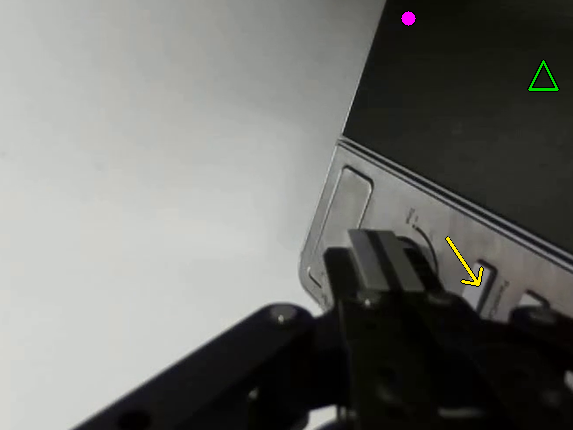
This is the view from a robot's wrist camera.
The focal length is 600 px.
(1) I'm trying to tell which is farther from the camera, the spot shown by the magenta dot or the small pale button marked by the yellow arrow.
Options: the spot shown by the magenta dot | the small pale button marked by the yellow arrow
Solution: the spot shown by the magenta dot
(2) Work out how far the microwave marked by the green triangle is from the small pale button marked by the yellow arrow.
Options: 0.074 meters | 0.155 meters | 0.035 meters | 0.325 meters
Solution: 0.074 meters
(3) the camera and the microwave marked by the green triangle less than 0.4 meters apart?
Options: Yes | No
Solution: Yes
